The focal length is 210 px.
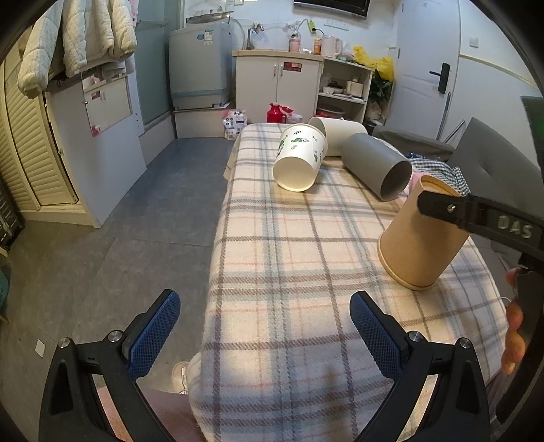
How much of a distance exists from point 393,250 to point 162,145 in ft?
6.06

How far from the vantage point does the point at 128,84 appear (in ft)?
2.82

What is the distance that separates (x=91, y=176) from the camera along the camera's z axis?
771 mm

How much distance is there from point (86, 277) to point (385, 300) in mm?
1061

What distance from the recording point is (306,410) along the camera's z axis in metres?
0.10

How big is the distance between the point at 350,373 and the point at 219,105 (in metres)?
1.90

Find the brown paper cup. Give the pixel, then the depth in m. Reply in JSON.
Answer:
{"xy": [420, 238], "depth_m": 0.143}

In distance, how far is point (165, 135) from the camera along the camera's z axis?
154.2 centimetres

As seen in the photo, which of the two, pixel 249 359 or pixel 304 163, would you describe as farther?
pixel 304 163

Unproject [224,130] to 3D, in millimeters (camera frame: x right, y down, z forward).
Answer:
(-350, -904, 1667)

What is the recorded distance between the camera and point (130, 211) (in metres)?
0.99

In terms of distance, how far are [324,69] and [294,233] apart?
6.678 ft

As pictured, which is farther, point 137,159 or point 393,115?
point 393,115

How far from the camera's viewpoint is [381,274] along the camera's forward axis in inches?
7.11

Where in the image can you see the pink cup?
[414,179]

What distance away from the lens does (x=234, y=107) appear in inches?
64.72

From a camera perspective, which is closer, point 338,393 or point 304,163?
point 338,393

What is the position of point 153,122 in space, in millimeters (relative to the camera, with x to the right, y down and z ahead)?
(-879, -871, 1325)

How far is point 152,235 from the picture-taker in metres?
0.88
